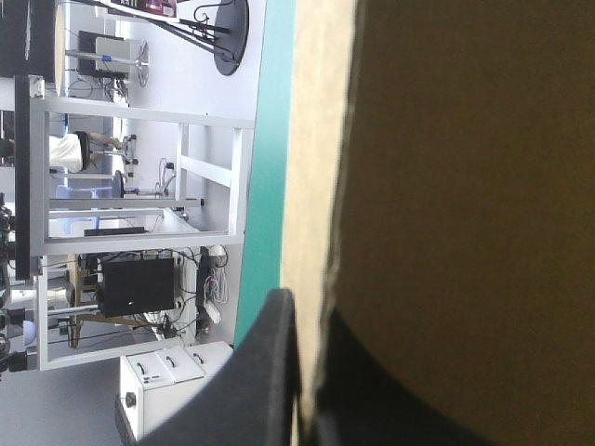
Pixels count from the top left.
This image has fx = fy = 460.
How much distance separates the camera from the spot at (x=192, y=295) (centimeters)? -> 339.1 centimeters
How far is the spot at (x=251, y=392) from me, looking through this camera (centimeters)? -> 7.2 centimeters
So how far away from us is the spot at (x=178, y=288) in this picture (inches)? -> 141.7 inches
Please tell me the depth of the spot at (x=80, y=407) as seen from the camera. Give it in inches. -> 137.4 inches
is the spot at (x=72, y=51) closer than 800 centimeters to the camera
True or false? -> true
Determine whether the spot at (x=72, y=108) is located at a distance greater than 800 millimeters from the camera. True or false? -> true
